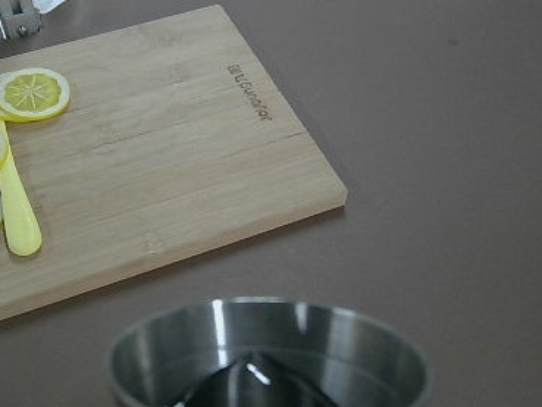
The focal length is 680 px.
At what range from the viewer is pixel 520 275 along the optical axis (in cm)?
47.8

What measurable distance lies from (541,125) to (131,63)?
1.093 ft

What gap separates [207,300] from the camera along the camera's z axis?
1.464 ft

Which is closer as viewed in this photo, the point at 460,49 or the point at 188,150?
the point at 188,150

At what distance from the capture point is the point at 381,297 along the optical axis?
1.506ft

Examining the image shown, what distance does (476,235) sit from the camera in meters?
0.495

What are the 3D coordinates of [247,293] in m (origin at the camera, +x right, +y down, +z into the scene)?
(-0.016, 0.059, 0.452)

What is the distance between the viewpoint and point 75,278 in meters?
0.431

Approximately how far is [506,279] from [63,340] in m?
0.293

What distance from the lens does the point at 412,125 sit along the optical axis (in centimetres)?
55.9

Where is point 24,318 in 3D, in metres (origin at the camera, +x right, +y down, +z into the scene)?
(-0.159, 0.074, 0.428)

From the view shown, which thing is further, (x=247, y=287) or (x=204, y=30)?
(x=204, y=30)

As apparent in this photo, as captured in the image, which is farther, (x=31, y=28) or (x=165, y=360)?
(x=31, y=28)

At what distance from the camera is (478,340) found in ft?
1.462

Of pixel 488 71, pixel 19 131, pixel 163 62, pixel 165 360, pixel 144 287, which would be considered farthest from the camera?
pixel 488 71

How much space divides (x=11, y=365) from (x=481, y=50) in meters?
0.466

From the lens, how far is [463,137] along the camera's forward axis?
55.5 cm

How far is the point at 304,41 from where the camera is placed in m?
0.616

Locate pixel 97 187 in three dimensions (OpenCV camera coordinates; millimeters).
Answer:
(-123, -12, 477)

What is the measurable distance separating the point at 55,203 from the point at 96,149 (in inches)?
2.24

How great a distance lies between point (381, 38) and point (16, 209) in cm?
35.5

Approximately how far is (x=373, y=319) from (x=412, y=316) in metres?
0.025

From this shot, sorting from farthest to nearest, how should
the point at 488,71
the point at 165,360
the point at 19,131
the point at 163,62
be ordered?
the point at 488,71 > the point at 163,62 > the point at 19,131 > the point at 165,360
